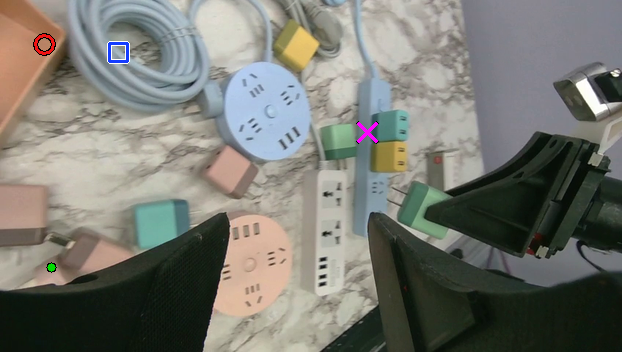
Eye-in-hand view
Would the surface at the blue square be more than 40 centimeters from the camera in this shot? no
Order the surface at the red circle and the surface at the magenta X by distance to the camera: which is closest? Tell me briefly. Going with the surface at the red circle.
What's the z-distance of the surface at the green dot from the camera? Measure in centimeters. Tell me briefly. Roughly 23.4 centimeters from the viewpoint.
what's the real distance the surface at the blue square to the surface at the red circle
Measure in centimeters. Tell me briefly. About 7.4 centimeters.
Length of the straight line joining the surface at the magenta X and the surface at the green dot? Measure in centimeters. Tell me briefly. I'd say 37.3 centimeters.
